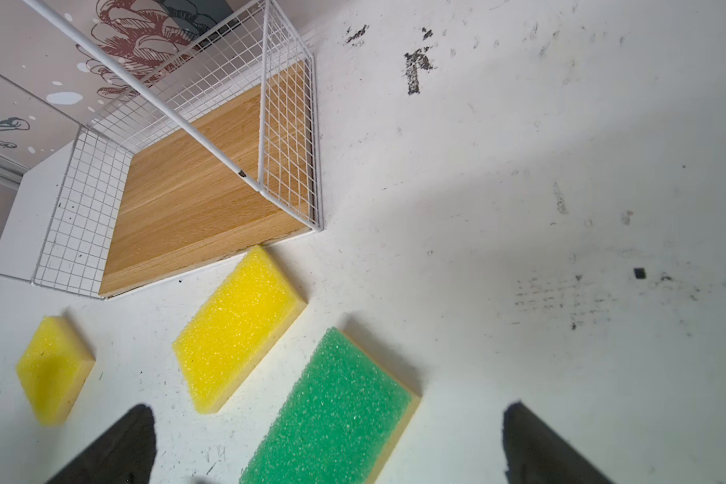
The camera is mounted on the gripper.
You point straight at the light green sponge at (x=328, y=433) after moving 0.2 cm to the right and 11.9 cm down.
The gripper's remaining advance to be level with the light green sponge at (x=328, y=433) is 7.6 cm.
